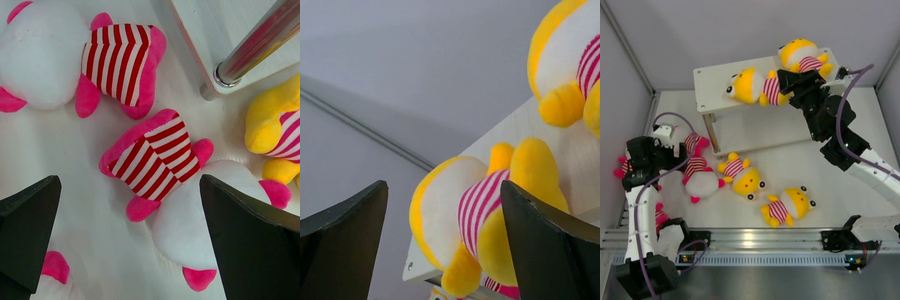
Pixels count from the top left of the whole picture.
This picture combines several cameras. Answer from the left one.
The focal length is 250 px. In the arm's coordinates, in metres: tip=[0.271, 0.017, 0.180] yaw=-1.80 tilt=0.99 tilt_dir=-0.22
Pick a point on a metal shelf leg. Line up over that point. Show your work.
Metal shelf leg: pixel (256, 50)
Going straight down, the gripper lands at: (132, 181)
Error right in the image ≈ 0.097 m
Error up in the image ≈ 0.100 m
Image right, in the arm's axes = (cos(yaw), sin(yaw)) = (cos(-1.80), sin(-1.80)) = (-0.227, -0.974)
Image up, in the arm's axes = (-sin(yaw), cos(yaw)) = (0.974, -0.227)
Move = error right × image right + error up × image up = 0.097 × (-0.227, -0.974) + 0.100 × (0.974, -0.227) = (0.075, -0.117) m
Target = tip + move = (0.271, 0.017) + (0.075, -0.117) = (0.346, -0.100) m
Length of the move = √(0.075² + (-0.117)²) = 0.139 m
Lined up to begin with (within 0.02 m)? 0.139 ≥ 0.02, so no
